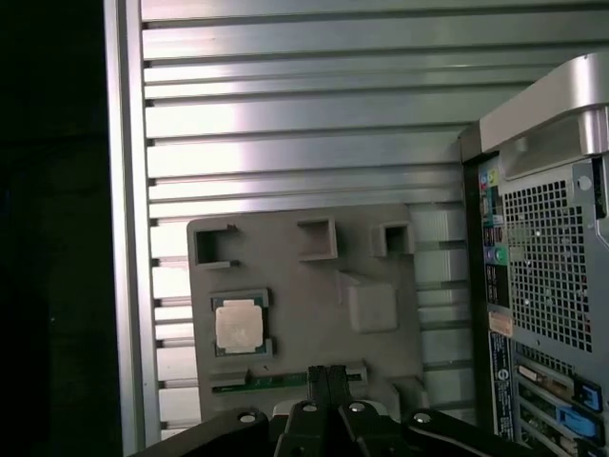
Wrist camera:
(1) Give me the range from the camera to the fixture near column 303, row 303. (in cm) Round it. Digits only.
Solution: 37
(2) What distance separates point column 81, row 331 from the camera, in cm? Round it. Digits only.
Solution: 119
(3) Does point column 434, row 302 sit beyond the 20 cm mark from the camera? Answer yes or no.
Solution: yes
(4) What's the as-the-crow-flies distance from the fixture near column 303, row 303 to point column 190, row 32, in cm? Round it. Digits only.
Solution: 29
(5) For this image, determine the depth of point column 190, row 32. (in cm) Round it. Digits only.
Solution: 38
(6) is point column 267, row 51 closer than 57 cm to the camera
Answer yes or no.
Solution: yes
